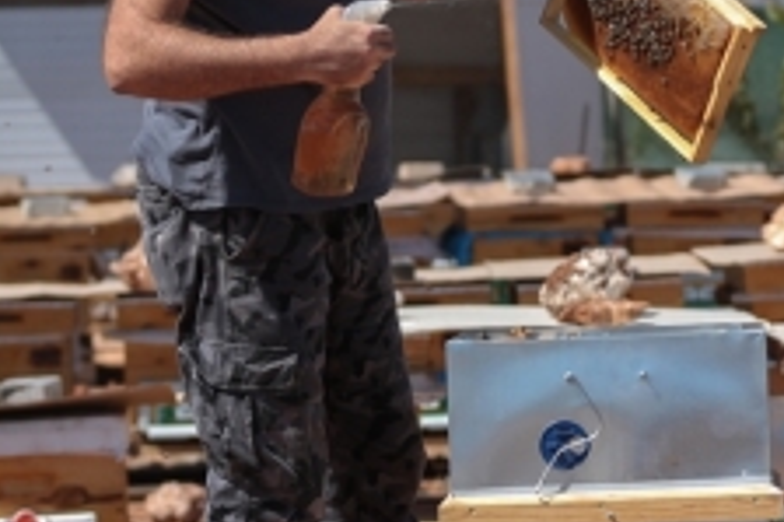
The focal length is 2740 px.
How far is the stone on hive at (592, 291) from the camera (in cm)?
677.3
